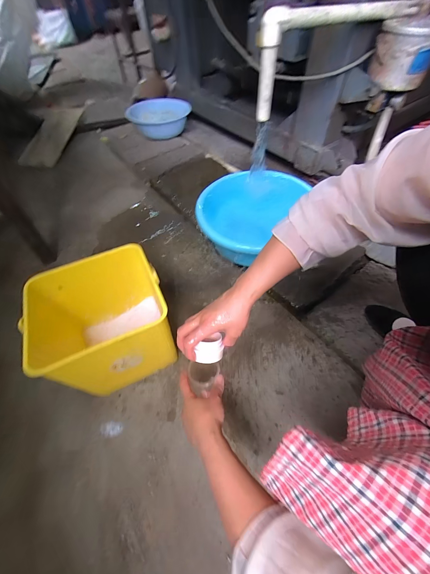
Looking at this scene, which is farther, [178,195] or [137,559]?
[178,195]

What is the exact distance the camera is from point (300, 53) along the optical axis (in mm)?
948

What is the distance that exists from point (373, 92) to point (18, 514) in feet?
4.460

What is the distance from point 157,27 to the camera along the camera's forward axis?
118.7 cm

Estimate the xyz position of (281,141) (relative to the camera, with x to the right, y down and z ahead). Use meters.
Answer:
(0.294, -0.649, 1.059)

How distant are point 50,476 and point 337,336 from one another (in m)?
0.714

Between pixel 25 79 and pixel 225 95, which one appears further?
pixel 25 79

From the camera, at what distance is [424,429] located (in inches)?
7.87

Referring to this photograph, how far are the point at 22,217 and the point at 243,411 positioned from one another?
84.3cm

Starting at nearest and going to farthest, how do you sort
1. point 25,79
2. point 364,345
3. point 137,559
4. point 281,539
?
point 281,539 < point 137,559 < point 364,345 < point 25,79

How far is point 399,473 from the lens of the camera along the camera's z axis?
163 mm

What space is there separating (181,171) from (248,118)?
375 millimetres

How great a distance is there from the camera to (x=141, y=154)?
129.2cm

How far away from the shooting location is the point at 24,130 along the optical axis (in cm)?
124.4

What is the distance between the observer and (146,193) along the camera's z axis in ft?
3.313

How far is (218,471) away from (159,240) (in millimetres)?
714

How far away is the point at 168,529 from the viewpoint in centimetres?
43.1

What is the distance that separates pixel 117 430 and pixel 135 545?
19.0 cm

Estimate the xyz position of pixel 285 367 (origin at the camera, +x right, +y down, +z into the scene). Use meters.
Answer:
(0.175, 0.201, 0.593)

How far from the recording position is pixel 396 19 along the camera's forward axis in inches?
27.94

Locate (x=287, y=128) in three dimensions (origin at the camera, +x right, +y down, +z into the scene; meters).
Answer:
(0.304, -0.668, 1.004)

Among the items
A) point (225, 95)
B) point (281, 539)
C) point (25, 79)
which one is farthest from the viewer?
point (25, 79)

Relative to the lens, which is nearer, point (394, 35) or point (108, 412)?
point (108, 412)
